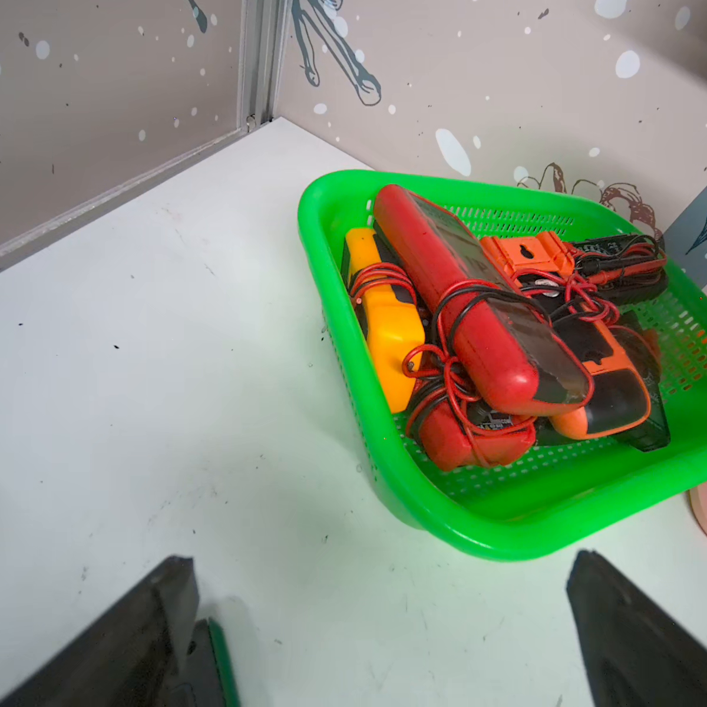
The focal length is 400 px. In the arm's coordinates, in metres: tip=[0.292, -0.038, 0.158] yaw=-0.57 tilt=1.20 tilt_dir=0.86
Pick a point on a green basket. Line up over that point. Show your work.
Green basket: pixel (498, 546)
Spot straight below the gripper: (285, 642)
Error right in the picture ≈ 0.068 m
Error up in the picture ≈ 0.025 m
Picture right, in the arm's axes = (cos(yaw), sin(yaw)) = (cos(-0.57), sin(-0.57)) = (0.842, -0.540)
Picture up, in the arm's axes = (-sin(yaw), cos(yaw)) = (0.540, 0.842)
Move = error right × picture right + error up × picture up = 0.068 × (0.842, -0.540) + 0.025 × (0.540, 0.842) = (0.071, -0.016) m
Target = tip + move = (0.292, -0.038) + (0.071, -0.016) = (0.363, -0.054) m
Distance to move = √(0.071² + (-0.016)²) = 0.073 m
Already lined up (within 0.02 m)? 0.073 ≥ 0.02, so no
